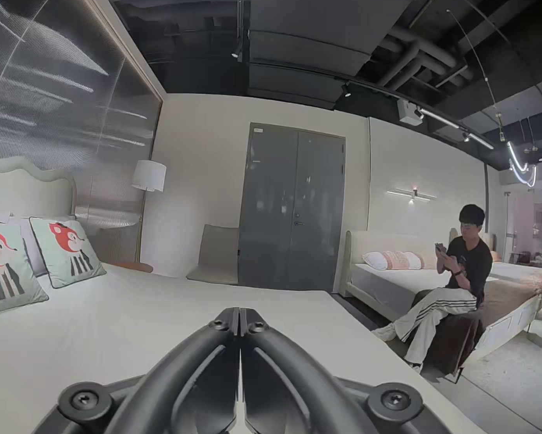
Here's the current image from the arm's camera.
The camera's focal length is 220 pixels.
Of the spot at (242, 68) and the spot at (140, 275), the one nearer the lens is the spot at (140, 275).
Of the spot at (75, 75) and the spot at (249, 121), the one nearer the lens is the spot at (75, 75).
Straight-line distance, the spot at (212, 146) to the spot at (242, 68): 1.42 m.
